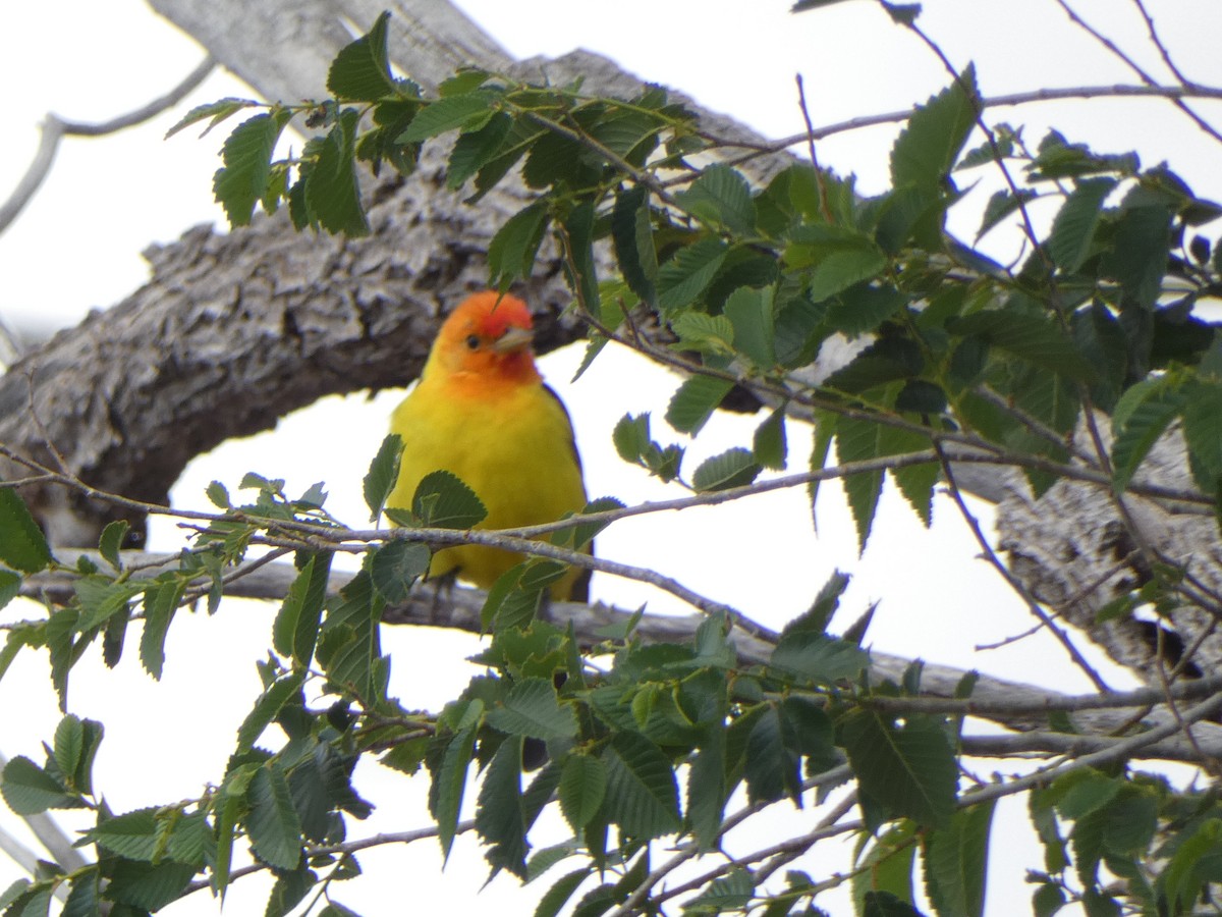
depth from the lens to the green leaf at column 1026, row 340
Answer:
58.4 centimetres.
